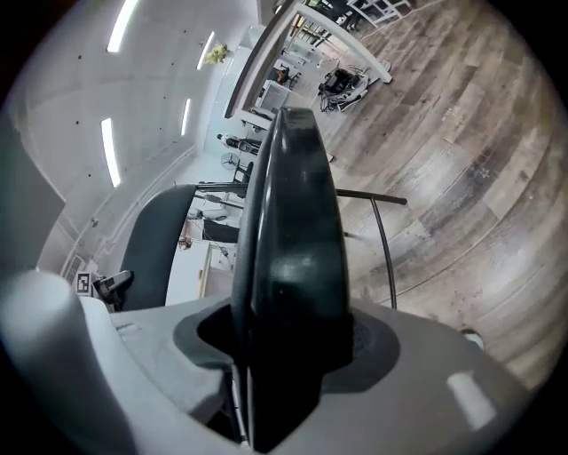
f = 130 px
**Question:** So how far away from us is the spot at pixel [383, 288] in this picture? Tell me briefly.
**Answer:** About 43.2 cm.

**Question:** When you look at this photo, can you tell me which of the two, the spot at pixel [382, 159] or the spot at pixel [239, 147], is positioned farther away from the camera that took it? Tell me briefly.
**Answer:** The spot at pixel [239, 147] lies farther out.

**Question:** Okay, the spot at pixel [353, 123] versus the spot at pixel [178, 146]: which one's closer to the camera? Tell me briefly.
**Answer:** I'd say the spot at pixel [353, 123].

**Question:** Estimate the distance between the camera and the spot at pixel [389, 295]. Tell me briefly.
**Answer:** I'd say 40.4 cm.

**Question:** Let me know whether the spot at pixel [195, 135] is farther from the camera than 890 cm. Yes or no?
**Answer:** no

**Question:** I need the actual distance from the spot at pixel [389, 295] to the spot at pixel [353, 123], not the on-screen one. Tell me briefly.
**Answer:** It comes to 105.4 cm.

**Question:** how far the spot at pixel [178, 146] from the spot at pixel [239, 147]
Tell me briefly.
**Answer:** Estimated: 291.7 cm.

